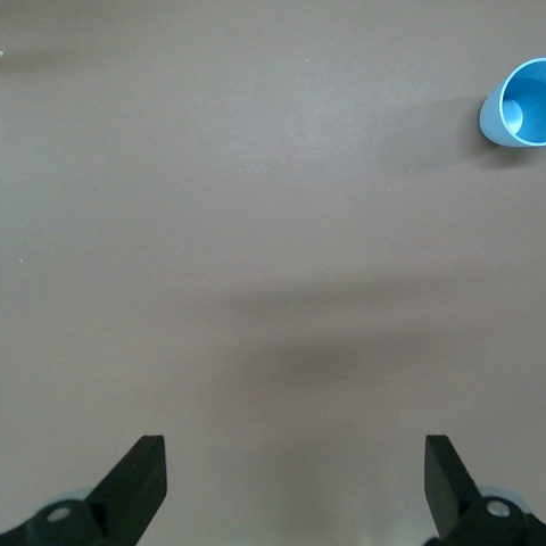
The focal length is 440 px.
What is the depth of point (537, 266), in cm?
55.0
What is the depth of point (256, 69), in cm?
51.1
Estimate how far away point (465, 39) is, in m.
0.499
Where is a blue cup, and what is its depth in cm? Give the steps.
Location: (534, 108)
Endpoints: (531, 59), (531, 146)
Apparent span = 146 − 59 = 87 px
Real span ≈ 9.3 cm
Distance from the camera = focal length × real span / apparent span = 440 × 9.3 / 87 = 47.0 cm
